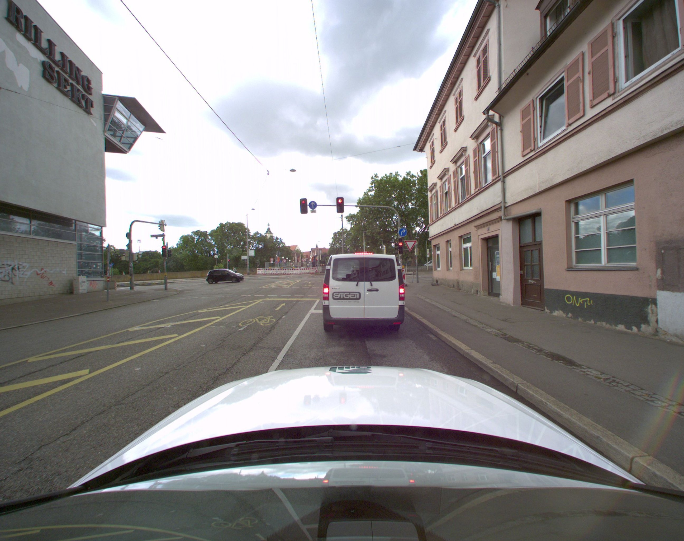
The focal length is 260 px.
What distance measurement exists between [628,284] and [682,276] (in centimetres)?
89

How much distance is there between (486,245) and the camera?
1127 cm

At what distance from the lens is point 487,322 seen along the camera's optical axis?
6.79 meters

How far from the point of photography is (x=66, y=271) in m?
16.1

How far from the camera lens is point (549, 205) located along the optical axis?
736 cm

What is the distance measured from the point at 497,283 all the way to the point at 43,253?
2431 cm

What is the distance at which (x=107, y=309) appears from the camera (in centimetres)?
1127

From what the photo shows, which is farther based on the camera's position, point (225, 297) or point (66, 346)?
point (225, 297)

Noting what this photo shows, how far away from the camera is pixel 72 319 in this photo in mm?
8881

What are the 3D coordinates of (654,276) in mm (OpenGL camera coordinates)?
(5902, -146, -4916)

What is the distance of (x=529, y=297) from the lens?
28.3 ft

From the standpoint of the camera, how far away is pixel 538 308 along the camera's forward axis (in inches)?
323

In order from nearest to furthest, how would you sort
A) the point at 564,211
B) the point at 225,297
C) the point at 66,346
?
1. the point at 66,346
2. the point at 564,211
3. the point at 225,297

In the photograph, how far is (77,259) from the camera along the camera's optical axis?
16996mm

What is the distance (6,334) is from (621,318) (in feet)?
49.7

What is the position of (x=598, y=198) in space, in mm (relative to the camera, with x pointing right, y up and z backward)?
(5963, 1657, -6076)

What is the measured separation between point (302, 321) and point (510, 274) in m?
7.52

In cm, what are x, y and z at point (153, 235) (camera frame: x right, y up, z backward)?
(-1352, 233, -1792)

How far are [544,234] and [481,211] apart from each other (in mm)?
3666

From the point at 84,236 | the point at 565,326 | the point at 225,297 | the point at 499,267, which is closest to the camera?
the point at 565,326

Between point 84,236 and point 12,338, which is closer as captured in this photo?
point 12,338

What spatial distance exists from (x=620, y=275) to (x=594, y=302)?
0.84 metres

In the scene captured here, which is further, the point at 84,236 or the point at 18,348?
the point at 84,236
